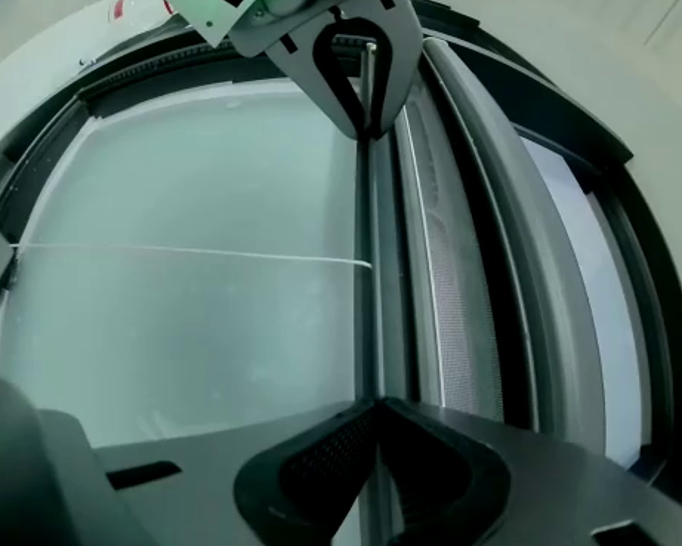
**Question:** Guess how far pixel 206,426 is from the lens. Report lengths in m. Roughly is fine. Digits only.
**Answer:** 0.15

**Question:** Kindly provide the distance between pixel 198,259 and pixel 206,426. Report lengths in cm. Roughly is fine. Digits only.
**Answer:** 15

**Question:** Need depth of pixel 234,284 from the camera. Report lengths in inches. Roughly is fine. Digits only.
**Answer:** 8

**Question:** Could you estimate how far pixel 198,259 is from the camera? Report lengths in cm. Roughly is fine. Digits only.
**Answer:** 21

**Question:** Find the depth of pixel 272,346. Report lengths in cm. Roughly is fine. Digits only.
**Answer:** 18

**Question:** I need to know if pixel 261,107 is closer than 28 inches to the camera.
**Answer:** Yes.

